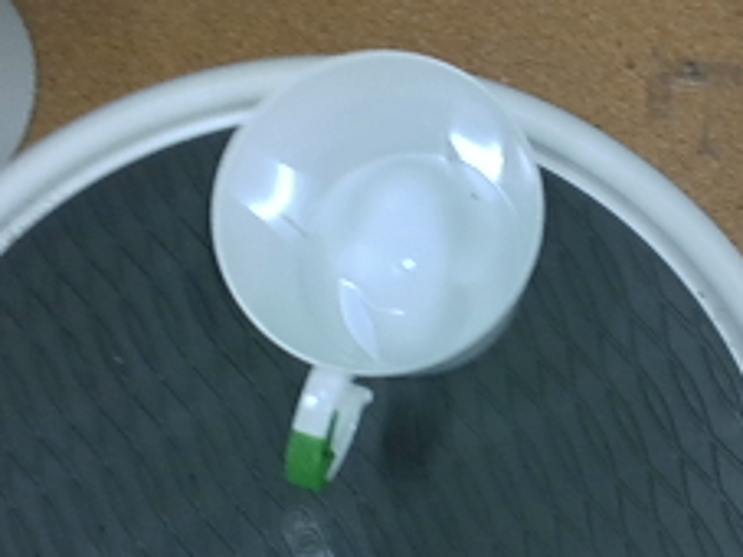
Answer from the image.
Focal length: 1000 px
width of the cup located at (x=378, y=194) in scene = 7 centimeters
